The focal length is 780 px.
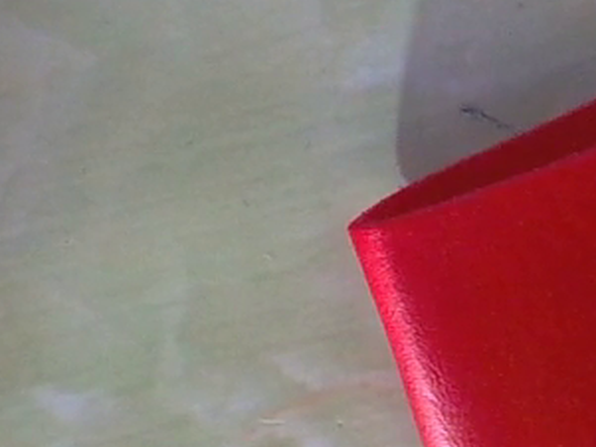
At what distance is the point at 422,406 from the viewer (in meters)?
0.094

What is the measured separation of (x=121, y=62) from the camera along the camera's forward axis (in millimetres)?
93

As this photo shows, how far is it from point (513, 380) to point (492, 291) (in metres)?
0.011

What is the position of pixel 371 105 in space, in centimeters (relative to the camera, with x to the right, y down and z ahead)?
(0.9, -1.5, 9.9)

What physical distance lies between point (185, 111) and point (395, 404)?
47mm

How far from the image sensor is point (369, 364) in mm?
104

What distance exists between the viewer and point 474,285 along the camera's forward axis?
91 mm

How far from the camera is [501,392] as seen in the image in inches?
3.66

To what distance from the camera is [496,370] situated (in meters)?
0.092

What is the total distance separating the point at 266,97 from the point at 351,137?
0.47 inches

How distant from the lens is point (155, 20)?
9.3cm

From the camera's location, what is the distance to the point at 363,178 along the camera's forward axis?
100 millimetres

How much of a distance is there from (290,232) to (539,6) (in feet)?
0.141

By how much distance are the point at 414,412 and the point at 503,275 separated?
0.065 feet

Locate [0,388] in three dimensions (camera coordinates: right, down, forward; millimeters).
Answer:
(-37, 21, 96)

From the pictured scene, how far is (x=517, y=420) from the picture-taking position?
94 mm

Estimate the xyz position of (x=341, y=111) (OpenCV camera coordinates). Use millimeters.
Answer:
(5, -14, 99)
